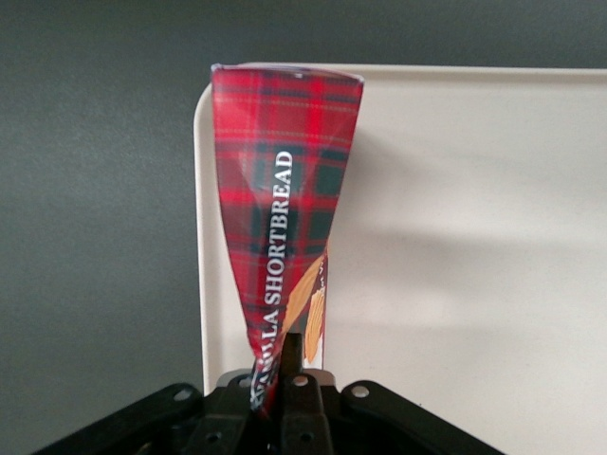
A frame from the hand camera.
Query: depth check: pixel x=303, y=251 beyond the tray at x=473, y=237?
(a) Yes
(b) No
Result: b
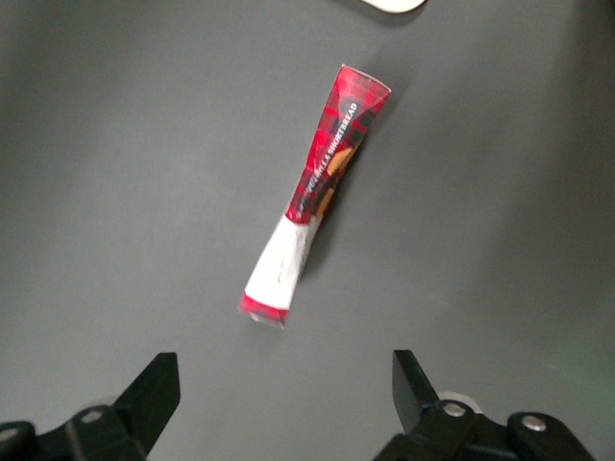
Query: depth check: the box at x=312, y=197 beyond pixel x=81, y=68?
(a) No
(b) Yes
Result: a
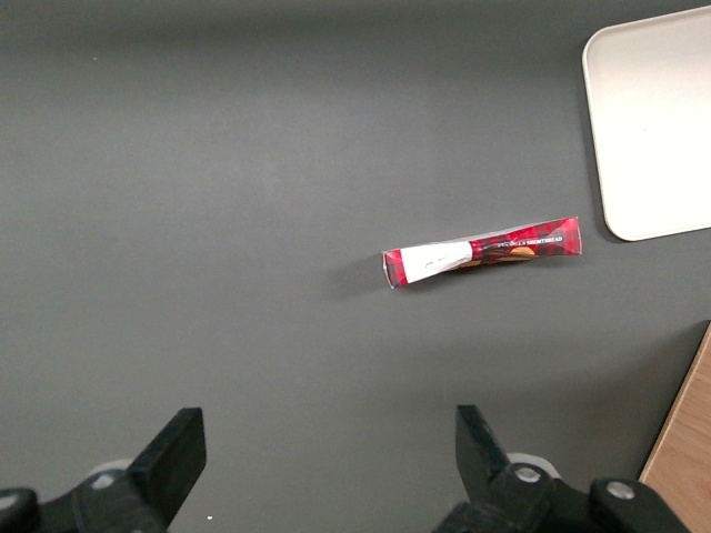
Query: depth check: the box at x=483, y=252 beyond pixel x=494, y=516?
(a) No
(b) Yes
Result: b
